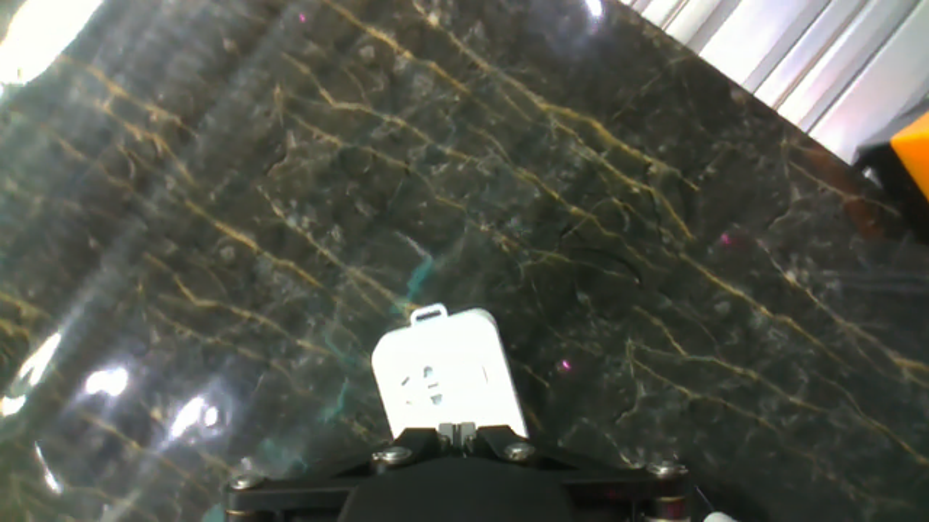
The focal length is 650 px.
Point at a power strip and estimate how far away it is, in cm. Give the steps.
Location: (444, 380)
Endpoints: (382, 400), (506, 363)
Size in pixels = sqrt((506 - 382)^2 + (400 - 363)^2) = 129 px
Real size ≈ 7.1 cm
Distance from the camera = focal length * real size / size in pixels = 650 * 7.1 / 129 = 35.8 cm
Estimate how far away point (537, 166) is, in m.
0.377
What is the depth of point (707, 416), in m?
0.385
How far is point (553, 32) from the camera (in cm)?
37.1
